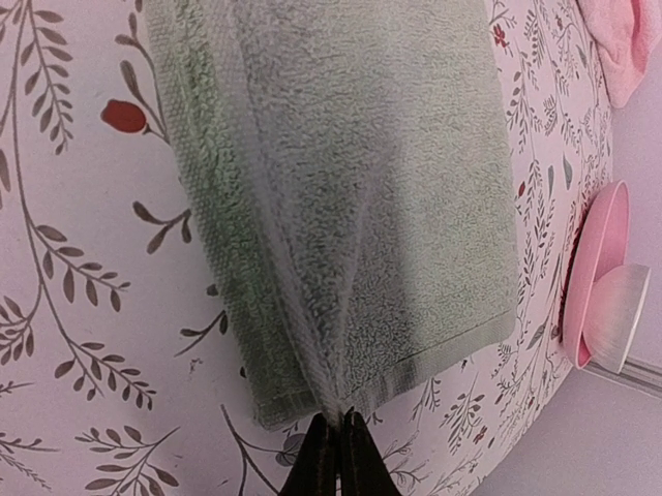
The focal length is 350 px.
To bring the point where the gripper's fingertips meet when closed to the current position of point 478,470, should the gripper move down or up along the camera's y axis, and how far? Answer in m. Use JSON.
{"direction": "down", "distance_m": 0.146}

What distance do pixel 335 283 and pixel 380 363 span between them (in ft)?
0.134

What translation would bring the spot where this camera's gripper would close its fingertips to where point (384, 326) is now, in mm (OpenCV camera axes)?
(17, -23, 32)

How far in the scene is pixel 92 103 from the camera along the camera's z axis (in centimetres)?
6.3

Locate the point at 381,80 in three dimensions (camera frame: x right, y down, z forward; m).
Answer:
(0.016, -0.053, 0.104)

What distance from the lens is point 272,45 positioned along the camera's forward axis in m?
0.083

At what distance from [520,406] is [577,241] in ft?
0.517

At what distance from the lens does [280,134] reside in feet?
0.297

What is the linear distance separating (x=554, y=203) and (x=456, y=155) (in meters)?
0.135

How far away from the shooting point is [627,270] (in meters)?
0.268

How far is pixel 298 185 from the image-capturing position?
9.6 cm

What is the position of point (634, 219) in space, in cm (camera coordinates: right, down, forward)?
(39.0, -3.4, 33.9)

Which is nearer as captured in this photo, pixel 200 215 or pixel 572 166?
pixel 200 215

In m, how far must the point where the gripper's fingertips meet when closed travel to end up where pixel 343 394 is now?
0.022

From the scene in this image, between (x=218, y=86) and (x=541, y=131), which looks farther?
(x=541, y=131)

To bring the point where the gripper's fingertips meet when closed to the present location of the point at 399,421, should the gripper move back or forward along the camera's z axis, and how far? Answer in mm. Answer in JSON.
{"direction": "forward", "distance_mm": 60}

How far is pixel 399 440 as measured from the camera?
0.158 metres

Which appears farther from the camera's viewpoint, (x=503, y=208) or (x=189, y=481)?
(x=503, y=208)

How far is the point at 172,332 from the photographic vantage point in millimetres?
85

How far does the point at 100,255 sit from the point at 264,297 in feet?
0.150

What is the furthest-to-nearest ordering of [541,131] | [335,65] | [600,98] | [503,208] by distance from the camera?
1. [600,98]
2. [541,131]
3. [503,208]
4. [335,65]

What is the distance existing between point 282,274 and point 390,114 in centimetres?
6.1

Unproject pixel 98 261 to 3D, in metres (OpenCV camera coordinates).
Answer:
(-0.055, 0.004, 0.071)

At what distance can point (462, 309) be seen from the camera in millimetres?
154

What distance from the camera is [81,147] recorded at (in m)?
0.064

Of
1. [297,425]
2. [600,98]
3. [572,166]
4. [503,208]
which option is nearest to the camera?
[297,425]
